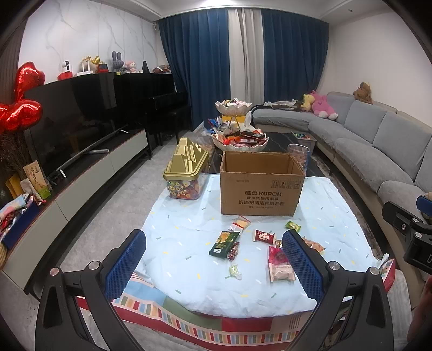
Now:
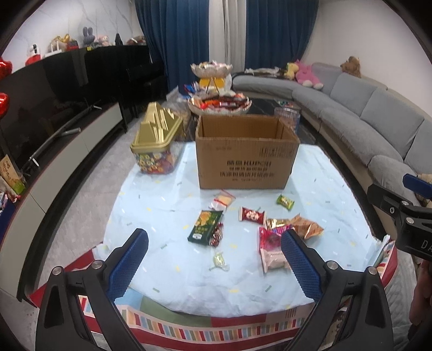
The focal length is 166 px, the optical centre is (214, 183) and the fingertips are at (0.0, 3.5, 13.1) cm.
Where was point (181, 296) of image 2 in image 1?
[200, 298]
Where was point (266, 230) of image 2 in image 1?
[275, 248]
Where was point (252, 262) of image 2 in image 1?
[262, 274]
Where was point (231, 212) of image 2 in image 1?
[246, 233]
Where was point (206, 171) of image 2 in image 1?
[227, 199]
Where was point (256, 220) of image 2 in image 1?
[267, 240]
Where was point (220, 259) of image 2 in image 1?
[234, 270]
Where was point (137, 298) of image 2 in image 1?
[161, 297]
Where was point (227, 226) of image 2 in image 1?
[242, 244]
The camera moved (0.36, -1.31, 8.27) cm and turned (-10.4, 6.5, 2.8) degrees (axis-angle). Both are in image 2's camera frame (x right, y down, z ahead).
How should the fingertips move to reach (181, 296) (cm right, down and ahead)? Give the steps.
In image 1: (200, 298)
Lens distortion: noticeable, but triangulation still works here
Corrected for the turn = (200, 298) rotated by (10.4, -6.5, -2.8) degrees = (188, 260)
Parallax in y = 260 - 296 = -36 px
Pixels from centre = 260 - 183 = 77 px
Depth = (focal length · move down - pixels from centre · move ahead) / parallax = (166 · (-1.31) - 77 · 8.27) / (-36) = (-217.46 - 636.79) / (-36) = -854.25 / (-36) = 23.7 cm
Right of the camera ≈ -5.6 cm
Down from the camera ≈ 19.8 cm
Offset = (right, down, depth) - fingertips = (-5.6, 19.8, 23.7) - (0.0, 3.5, 13.1) = (-5.6, 16.3, 10.6) cm
Between the fingers? no
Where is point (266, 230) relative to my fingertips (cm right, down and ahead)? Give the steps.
In image 1: (275, 248)
Lens distortion: too large to triangulate
Depth ≈ 32.3 cm
Right of the camera ≈ 10.9 cm
Down from the camera ≈ 9.7 cm
Offset = (right, down, depth) - fingertips = (10.9, 9.7, 32.3) - (0.0, 3.5, 13.1) = (10.9, 6.2, 19.2) cm
Between the fingers? no
